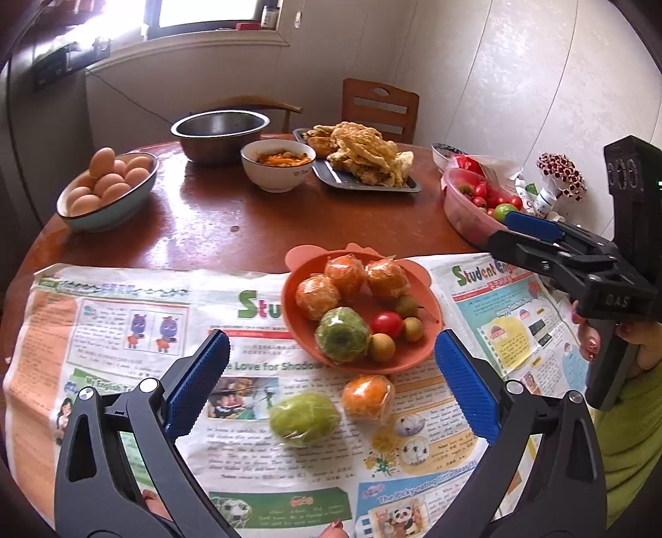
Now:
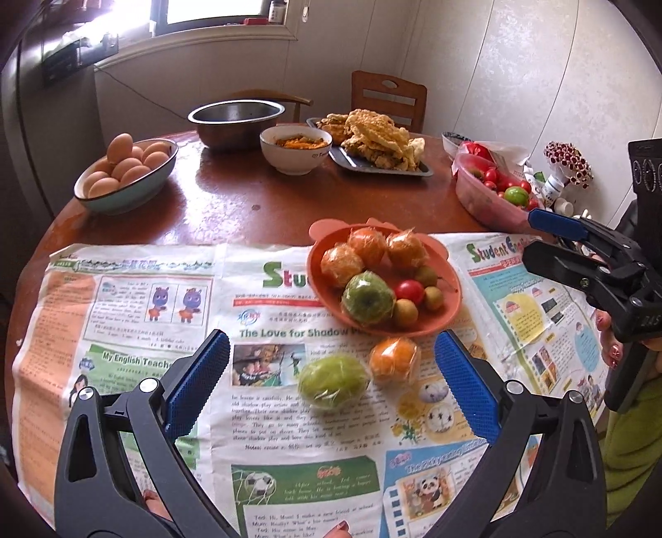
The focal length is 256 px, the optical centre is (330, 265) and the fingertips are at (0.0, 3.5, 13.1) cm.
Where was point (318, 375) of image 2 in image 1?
[288, 415]
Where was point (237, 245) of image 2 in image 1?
[214, 271]
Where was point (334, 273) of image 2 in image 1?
[308, 306]
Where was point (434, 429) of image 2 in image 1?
[409, 461]
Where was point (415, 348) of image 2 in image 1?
[389, 387]
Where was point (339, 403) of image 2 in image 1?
[308, 442]
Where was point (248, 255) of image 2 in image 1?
[224, 283]
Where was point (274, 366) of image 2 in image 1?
[247, 399]
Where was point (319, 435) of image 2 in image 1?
[292, 467]
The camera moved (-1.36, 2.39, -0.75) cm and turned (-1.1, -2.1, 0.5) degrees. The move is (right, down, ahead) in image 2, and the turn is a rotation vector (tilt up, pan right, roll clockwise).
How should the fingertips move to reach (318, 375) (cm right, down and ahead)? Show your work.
In image 1: (288, 415)
Lens distortion: too large to triangulate
Depth by eye ≈ 15.2 cm
Right of the camera ≈ -0.8 cm
Down from the camera ≈ 7.0 cm
From the fingertips = (right, down, depth) − fingertips = (-0.8, 7.0, 15.2) − (0.0, 3.5, 13.1) = (-0.8, 3.5, 2.1) cm
Is that point where the fingertips would close? no
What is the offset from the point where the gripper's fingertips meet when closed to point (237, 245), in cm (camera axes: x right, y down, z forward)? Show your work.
In image 1: (214, 271)
Lens distortion: too large to triangulate
Depth by eye ≈ 25.5 cm
Right of the camera ≈ -9.8 cm
Down from the camera ≈ -2.1 cm
From the fingertips = (right, down, depth) − fingertips = (-9.8, -2.1, 25.5) − (0.0, 3.5, 13.1) = (-9.8, -5.6, 12.4) cm
Is that point where the fingertips would close? no
